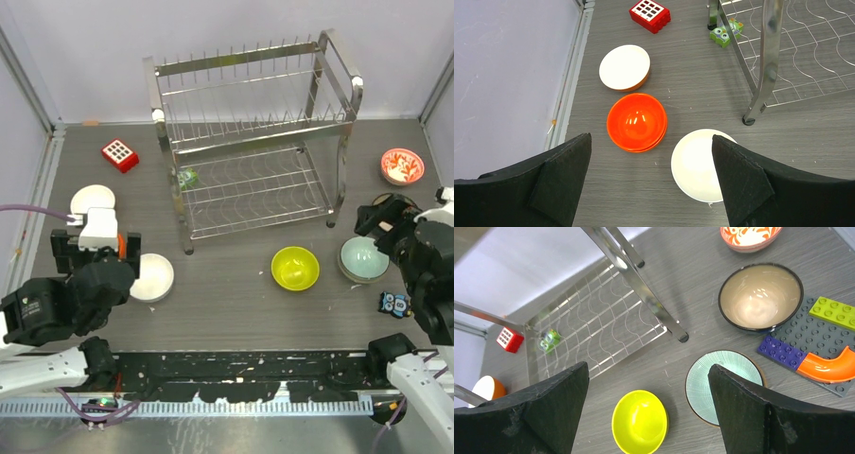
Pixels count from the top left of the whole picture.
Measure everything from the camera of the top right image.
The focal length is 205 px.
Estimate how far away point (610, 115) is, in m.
0.389
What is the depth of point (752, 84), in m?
0.356
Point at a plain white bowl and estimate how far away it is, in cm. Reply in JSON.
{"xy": [697, 163], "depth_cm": 33.6}
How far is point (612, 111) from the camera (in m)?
0.391
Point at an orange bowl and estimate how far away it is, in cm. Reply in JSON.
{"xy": [636, 121], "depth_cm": 40.5}
